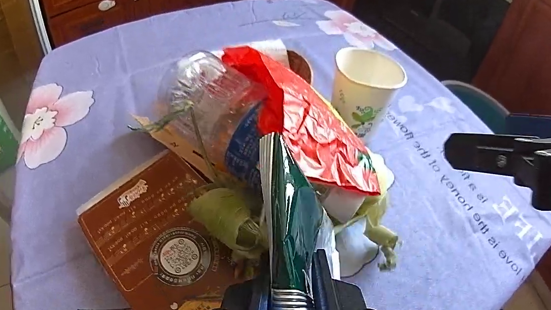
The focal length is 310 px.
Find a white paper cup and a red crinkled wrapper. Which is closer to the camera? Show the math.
White paper cup: at (355, 94), depth ≈ 25.5 cm
Red crinkled wrapper: at (328, 152), depth ≈ 16.2 cm
Compare the depths: 16.2 < 25.5
Closer: red crinkled wrapper
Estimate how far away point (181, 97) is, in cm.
18.6
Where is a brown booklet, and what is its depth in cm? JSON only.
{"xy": [173, 273], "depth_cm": 17.8}
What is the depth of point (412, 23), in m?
0.878
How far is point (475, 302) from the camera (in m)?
0.211
